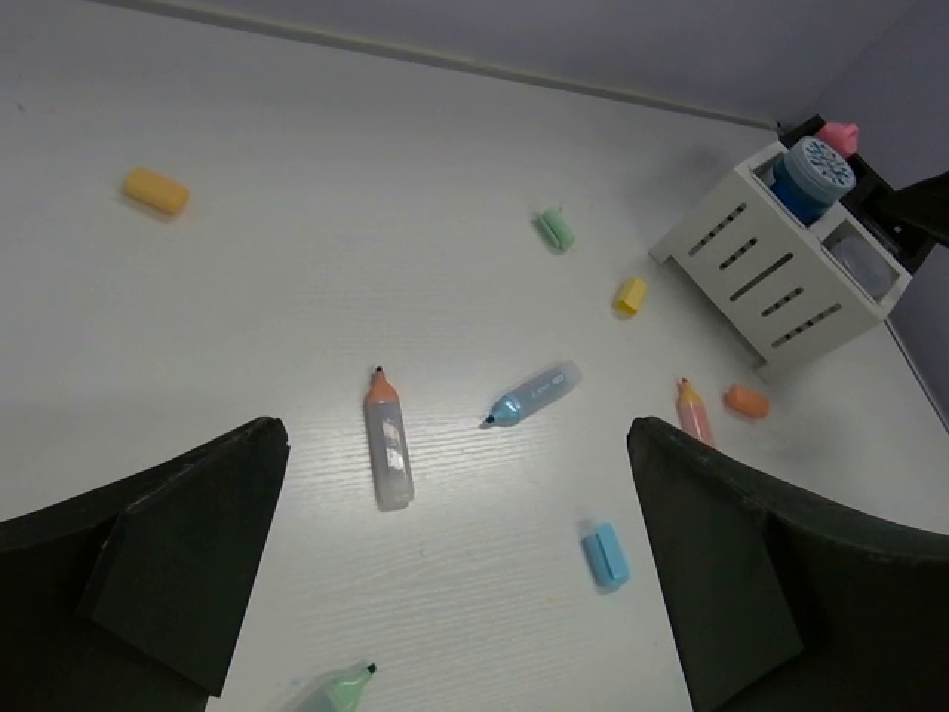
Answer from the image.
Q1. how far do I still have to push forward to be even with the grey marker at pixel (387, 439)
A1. 5.2 inches or so.

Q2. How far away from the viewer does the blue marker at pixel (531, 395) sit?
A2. It's roughly 18.5 inches from the lens.

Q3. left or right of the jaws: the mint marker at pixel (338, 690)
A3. Left.

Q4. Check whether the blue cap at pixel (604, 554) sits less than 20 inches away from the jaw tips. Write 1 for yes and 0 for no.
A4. 1

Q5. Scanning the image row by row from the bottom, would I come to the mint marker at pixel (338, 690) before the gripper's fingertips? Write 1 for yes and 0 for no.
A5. 1.

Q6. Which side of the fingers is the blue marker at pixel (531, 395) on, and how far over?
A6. Around 1.9 inches to the right.

